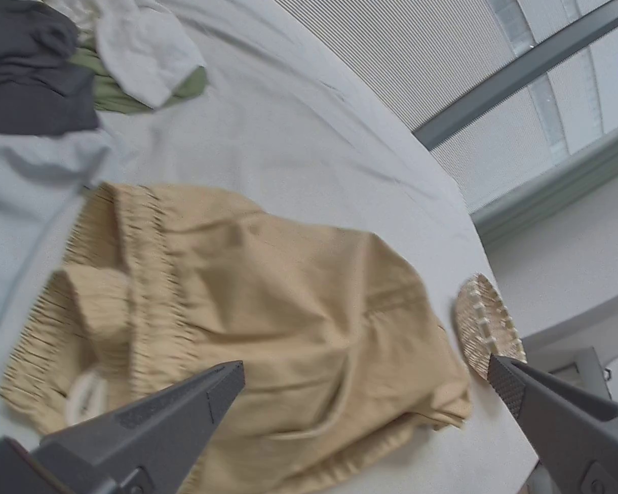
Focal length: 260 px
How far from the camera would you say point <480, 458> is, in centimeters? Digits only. 31.7
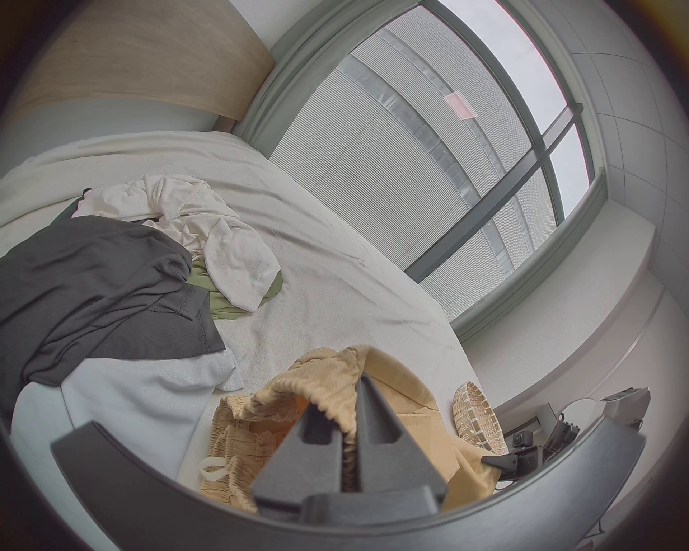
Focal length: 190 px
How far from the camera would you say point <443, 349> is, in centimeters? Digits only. 77.5
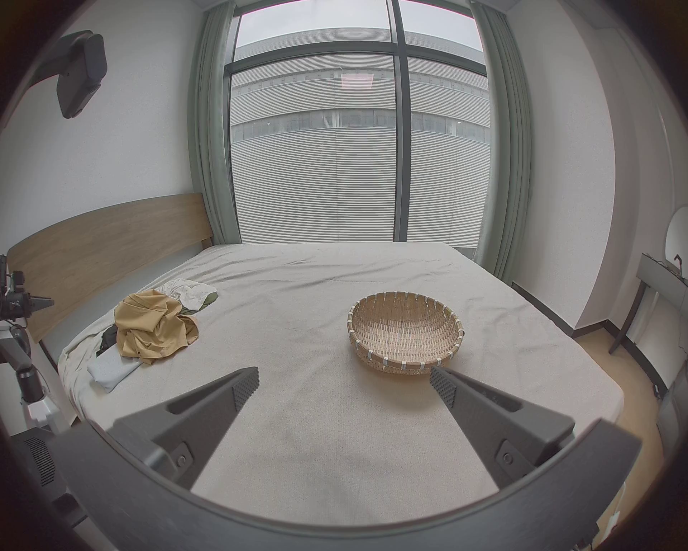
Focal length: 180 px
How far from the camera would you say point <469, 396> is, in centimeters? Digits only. 6.0
